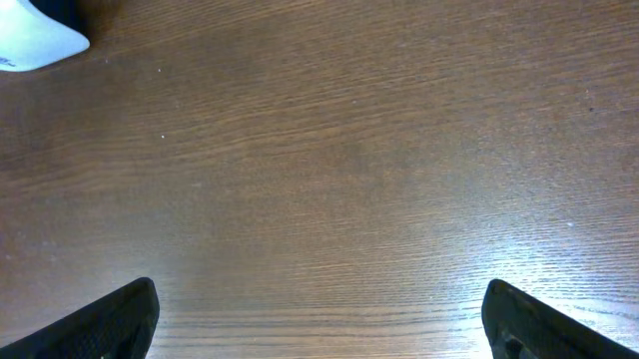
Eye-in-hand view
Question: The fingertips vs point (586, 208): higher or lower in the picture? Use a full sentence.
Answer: In the picture, the fingertips appear lower than point (586, 208).

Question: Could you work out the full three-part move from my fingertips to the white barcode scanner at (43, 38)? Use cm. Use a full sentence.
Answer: The hand-frame displacement from the fingertips to the white barcode scanner at (43, 38) is 20.6 cm to the left, 6.7 cm up and 18.9 cm forward.

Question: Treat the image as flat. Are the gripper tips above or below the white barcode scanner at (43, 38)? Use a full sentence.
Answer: In the image, the gripper tips are below the white barcode scanner at (43, 38).

